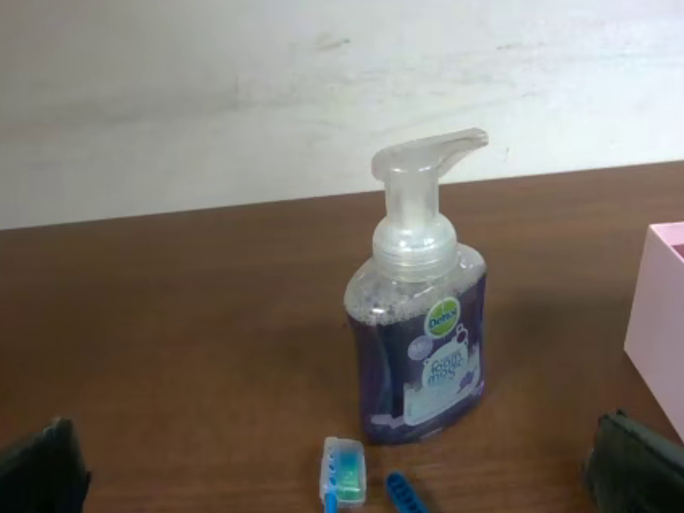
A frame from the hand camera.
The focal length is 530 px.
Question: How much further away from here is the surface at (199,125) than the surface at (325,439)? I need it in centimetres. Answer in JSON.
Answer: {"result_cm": 28.9}

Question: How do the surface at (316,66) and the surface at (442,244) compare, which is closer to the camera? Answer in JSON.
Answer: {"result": "surface at (442,244)"}

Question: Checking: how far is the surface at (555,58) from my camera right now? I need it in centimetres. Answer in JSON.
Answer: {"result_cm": 55.0}

